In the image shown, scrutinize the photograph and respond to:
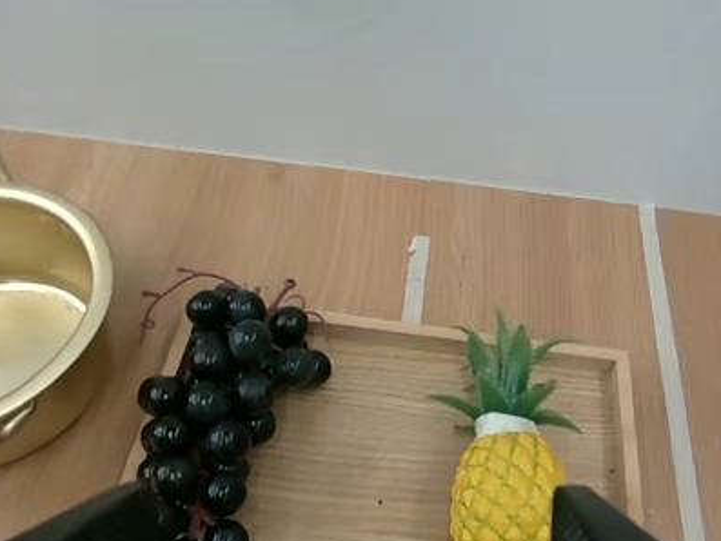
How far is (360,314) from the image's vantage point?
448 mm

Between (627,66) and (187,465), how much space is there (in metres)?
0.343

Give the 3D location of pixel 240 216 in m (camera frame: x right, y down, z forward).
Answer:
(-0.082, -0.036, 0.503)

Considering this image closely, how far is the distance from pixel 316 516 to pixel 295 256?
185 millimetres

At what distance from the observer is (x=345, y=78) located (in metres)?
0.475

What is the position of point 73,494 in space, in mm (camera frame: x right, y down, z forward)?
(-149, 117, 373)

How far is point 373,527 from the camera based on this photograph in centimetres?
35.0

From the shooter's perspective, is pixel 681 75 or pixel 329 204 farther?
pixel 329 204

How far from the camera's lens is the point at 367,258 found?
0.479m

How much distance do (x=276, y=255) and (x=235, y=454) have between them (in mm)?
178

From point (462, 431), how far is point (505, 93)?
22.3 centimetres

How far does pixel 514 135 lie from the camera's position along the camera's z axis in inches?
19.18

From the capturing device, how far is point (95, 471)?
38.1 centimetres

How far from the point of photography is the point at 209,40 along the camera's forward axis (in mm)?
469

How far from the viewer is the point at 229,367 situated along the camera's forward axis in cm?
35.6

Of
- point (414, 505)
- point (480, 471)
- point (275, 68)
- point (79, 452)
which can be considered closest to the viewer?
point (480, 471)

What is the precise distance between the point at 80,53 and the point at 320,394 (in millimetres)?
282

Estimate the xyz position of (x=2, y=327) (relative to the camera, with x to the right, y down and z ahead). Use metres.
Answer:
(-0.206, 0.034, 0.427)

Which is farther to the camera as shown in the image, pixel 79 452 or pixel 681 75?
pixel 681 75

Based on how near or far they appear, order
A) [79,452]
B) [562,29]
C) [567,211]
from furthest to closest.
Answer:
[567,211] → [562,29] → [79,452]

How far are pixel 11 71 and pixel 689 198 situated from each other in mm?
486

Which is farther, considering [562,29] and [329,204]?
[329,204]

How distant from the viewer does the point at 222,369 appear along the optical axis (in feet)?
1.161
